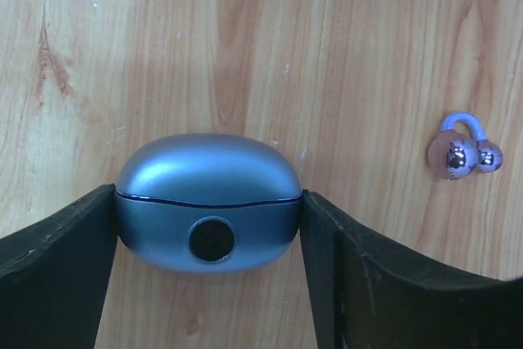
[request] Jaw opening for the charging case? Give it in centimeters. Roughly is fine.
[reply] ~6 centimeters
[request] how far away is the charging case from the camera in this shot
Give it in centimeters. Roughly is fine.
[reply] ~13 centimeters
